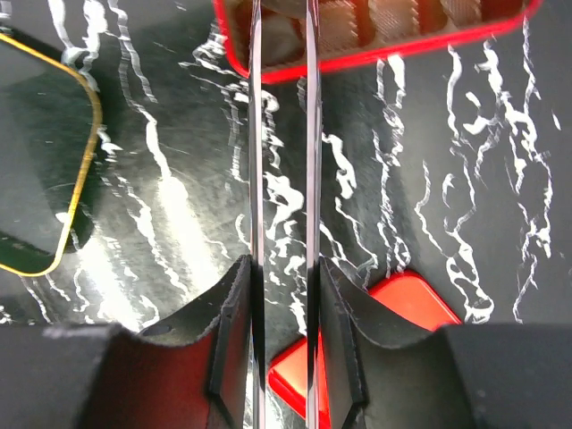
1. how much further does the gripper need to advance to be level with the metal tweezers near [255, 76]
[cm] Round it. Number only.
6
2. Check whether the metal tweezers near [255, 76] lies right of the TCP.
No
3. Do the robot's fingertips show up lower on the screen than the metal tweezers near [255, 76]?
Yes
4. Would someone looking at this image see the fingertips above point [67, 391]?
Yes
